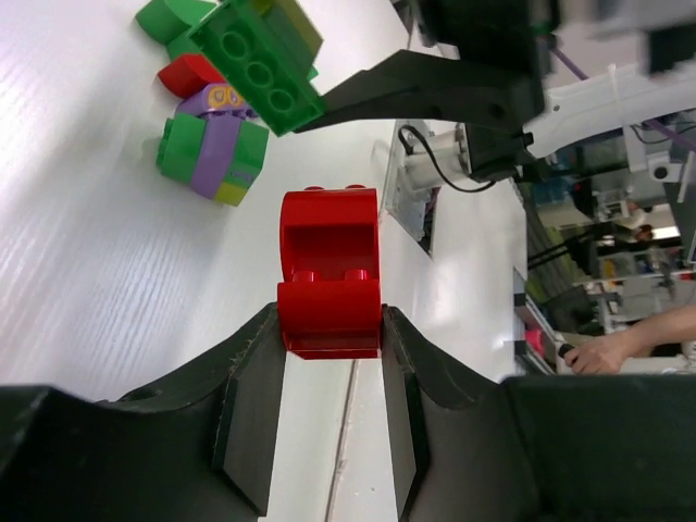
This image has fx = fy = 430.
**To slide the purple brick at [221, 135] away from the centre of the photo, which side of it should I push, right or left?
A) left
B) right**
B)

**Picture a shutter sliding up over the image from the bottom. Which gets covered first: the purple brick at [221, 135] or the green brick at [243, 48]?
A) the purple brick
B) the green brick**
A)

